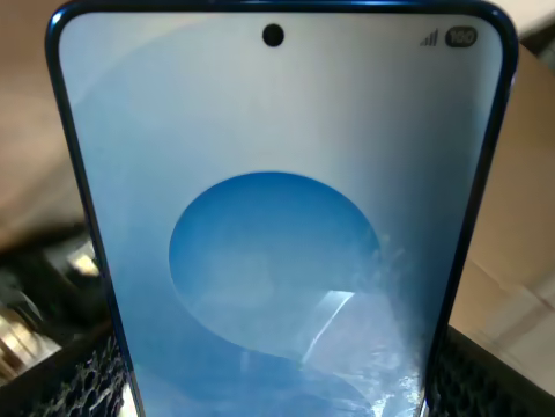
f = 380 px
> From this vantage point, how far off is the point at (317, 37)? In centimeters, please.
6.2 centimeters
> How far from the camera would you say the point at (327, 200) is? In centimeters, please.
7.4 centimeters
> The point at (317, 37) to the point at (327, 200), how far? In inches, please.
1.2 inches
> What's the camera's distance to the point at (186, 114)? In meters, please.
0.069 meters
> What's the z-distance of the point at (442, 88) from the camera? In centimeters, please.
6.4 centimeters
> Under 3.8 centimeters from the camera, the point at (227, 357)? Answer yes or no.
no
